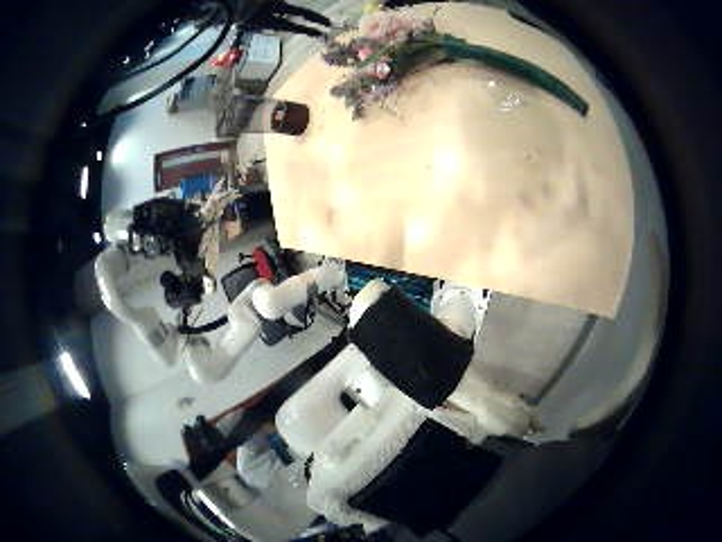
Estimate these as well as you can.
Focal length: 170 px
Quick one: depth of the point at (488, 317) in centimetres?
Approx. 87.7 centimetres
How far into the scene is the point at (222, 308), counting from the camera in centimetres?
Approx. 183.4 centimetres
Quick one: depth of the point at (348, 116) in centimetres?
Approx. 34.5 centimetres
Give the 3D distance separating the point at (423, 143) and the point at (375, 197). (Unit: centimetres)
Approx. 16.2 centimetres
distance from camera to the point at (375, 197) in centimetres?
Approx. 38.9 centimetres
